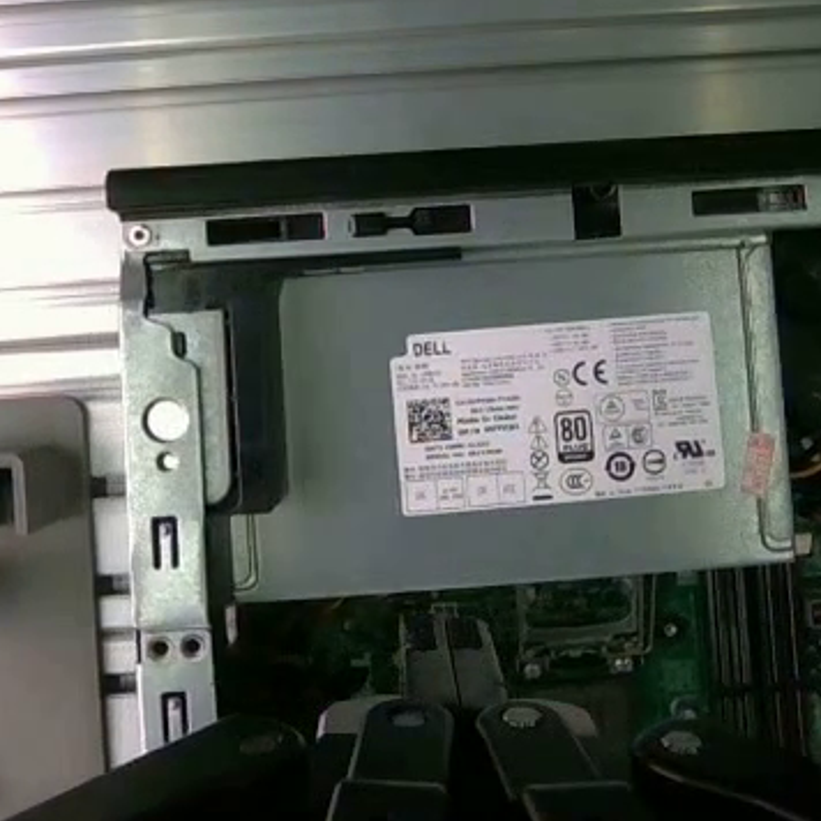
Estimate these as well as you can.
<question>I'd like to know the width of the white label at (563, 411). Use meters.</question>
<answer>0.042m</answer>
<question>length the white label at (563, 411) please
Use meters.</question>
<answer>0.077m</answer>
